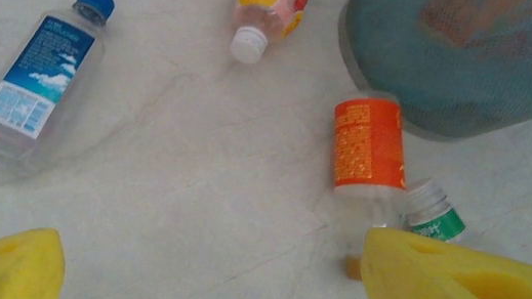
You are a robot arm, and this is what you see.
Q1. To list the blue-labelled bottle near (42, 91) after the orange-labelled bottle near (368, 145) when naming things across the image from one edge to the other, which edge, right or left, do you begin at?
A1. right

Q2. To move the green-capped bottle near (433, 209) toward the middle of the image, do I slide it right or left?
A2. left

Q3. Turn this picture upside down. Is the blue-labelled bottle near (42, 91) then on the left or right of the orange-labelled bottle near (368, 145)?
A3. right

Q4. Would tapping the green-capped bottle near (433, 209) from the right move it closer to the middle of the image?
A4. yes

